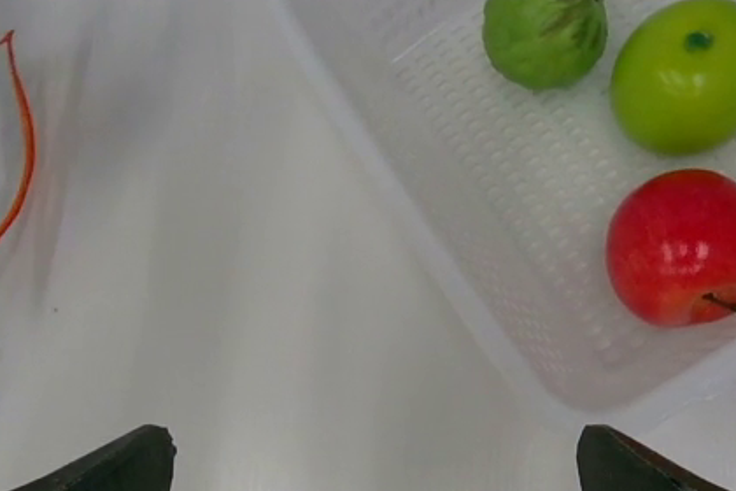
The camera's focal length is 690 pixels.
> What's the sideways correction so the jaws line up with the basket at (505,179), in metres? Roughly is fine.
right by 0.08m
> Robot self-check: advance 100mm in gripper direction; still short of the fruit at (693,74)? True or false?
true
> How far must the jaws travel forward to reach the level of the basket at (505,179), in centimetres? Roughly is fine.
approx. 28cm
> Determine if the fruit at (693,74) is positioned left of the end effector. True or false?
false
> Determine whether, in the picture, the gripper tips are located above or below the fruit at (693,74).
below
